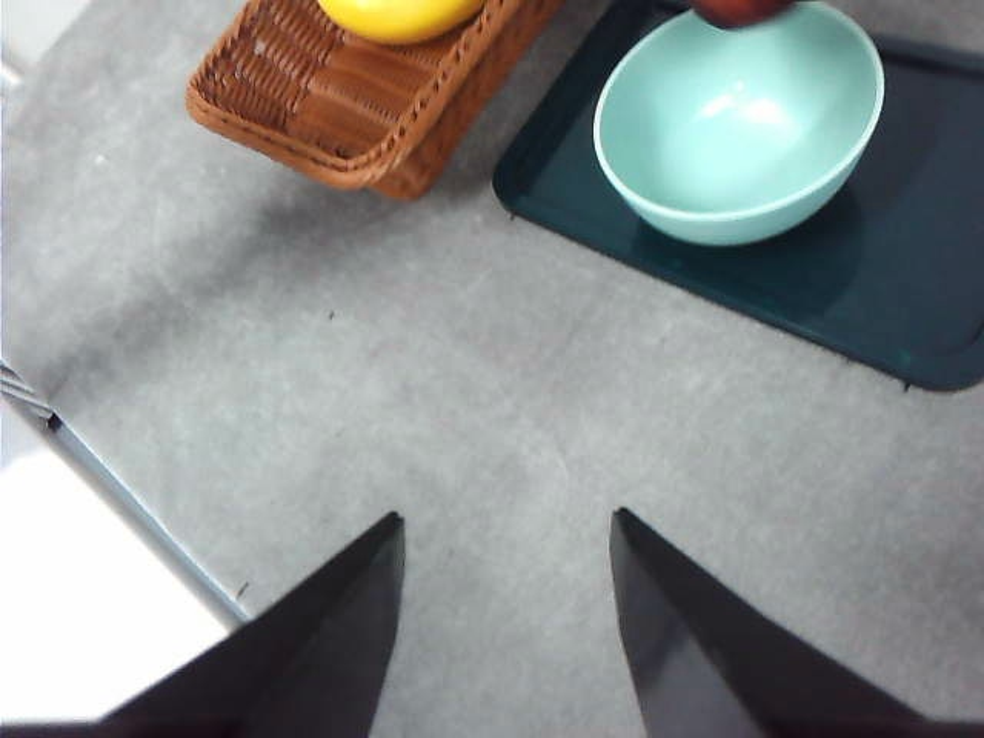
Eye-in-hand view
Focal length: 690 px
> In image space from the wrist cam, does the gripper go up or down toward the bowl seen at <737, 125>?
Up
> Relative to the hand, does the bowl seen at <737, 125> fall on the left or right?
Right
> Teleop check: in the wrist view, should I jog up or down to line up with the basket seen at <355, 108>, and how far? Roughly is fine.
Up 65 millimetres
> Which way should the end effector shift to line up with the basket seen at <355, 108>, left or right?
Left
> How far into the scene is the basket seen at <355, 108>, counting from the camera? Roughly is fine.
465 millimetres
